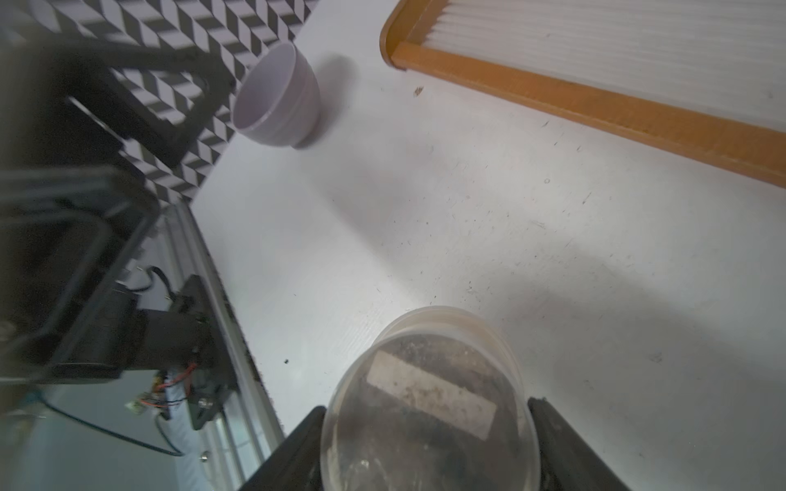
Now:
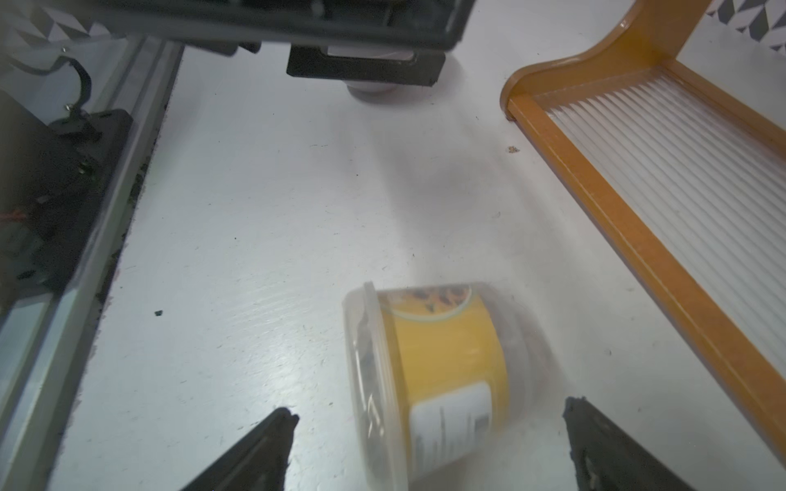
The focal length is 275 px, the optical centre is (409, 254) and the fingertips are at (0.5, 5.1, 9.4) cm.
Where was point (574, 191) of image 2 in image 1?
[471, 87]
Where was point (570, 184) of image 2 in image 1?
[465, 84]
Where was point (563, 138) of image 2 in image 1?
[442, 54]
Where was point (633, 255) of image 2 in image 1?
[526, 101]
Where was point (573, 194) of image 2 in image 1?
[473, 88]
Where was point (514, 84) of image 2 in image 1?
[385, 43]
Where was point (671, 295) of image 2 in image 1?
[560, 108]
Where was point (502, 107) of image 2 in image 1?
[392, 66]
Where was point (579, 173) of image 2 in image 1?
[464, 72]
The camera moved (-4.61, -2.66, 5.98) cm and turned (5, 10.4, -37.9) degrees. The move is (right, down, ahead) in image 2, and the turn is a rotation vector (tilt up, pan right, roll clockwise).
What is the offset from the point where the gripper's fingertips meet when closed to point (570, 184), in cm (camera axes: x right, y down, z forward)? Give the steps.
In image 1: (465, 84)
Lens distortion: small, but non-square pixels can throw off triangulation
Depth by eye ≈ 20.6 cm
Right of the camera ≈ 12.0 cm
Down from the camera ≈ -4.9 cm
From the fingertips = (right, down, depth) - fingertips = (12.0, -4.9, 20.6) - (0.5, 5.1, 9.4) = (11.5, -10.0, 11.2) cm
Is that point where the fingertips would close? no
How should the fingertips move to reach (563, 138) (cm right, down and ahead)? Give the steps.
In image 1: (442, 54)
Lens distortion: small, but non-square pixels can throw off triangulation
Depth by eye ≈ 22.4 cm
Right of the camera ≈ 12.5 cm
Down from the camera ≈ -8.8 cm
From the fingertips = (right, down, depth) - fingertips = (12.5, -8.8, 22.4) - (0.5, 5.1, 9.4) = (12.0, -13.9, 13.0) cm
Is that point where the fingertips would close? no
